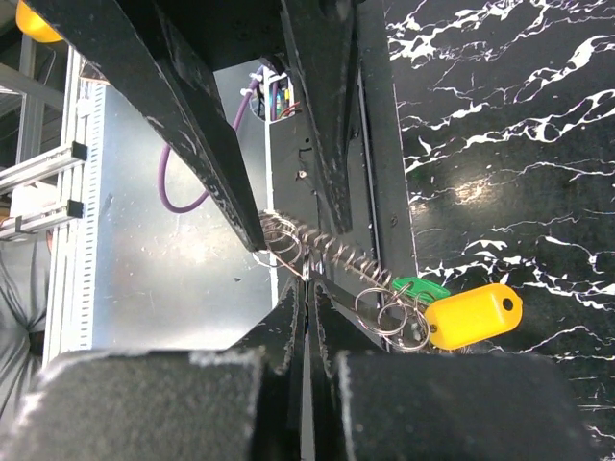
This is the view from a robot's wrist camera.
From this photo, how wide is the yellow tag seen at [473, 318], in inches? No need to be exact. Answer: 1
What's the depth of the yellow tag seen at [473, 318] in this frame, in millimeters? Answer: 165
